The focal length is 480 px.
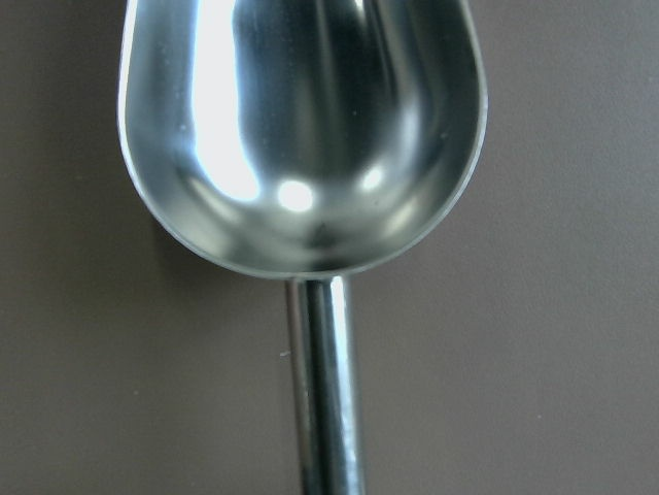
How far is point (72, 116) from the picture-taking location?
0.17 meters

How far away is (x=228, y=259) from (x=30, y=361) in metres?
0.11

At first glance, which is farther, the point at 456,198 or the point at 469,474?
the point at 469,474

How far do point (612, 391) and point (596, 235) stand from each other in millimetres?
60

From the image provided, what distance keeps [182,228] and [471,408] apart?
126 millimetres

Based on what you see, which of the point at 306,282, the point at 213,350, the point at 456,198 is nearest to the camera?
the point at 456,198

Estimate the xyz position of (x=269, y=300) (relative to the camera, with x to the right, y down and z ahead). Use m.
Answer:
(-0.023, 0.020, 0.176)

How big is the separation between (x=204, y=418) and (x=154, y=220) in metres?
0.08

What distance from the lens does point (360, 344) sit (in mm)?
178

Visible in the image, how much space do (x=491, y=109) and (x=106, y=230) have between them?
0.14m

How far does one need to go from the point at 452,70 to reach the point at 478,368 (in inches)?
4.23

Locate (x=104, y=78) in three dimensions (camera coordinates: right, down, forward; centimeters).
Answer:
(-8.0, -5.9, 16.7)

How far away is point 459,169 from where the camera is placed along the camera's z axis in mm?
132

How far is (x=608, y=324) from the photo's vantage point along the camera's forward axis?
17.7 centimetres

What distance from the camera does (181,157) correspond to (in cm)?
13.1

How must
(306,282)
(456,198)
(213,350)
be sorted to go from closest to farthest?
(456,198) → (306,282) → (213,350)

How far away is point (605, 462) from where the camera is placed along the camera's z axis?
7.22 inches

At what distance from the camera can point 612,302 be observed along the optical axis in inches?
6.92

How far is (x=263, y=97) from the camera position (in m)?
0.14

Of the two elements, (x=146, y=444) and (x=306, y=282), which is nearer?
(x=306, y=282)

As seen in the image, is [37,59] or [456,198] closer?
[456,198]

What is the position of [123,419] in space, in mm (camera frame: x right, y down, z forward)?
(-80, 66, 182)

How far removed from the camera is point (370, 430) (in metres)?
0.18
